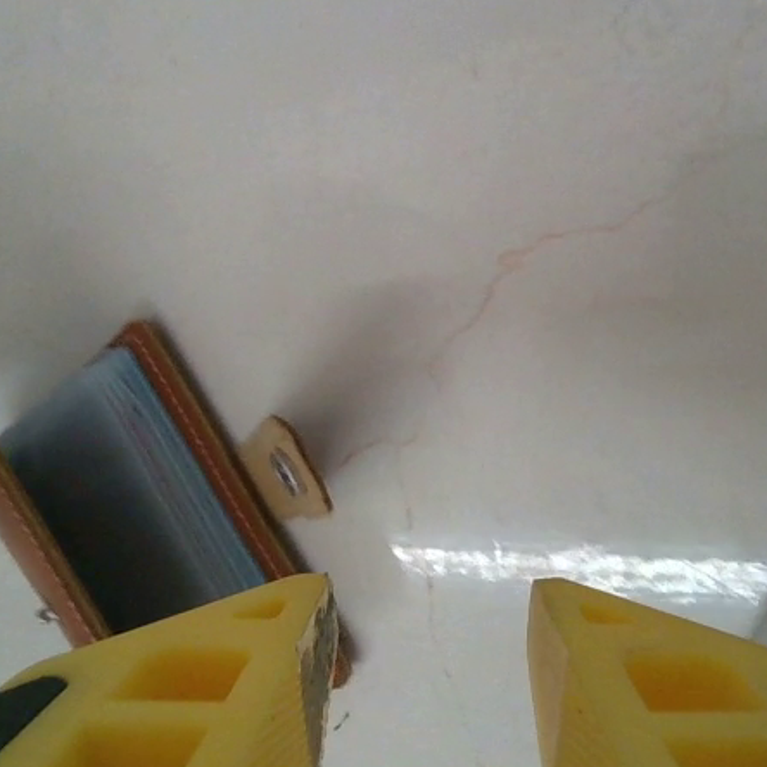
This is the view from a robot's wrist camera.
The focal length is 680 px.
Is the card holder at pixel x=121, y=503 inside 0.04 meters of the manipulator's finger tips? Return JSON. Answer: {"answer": false}
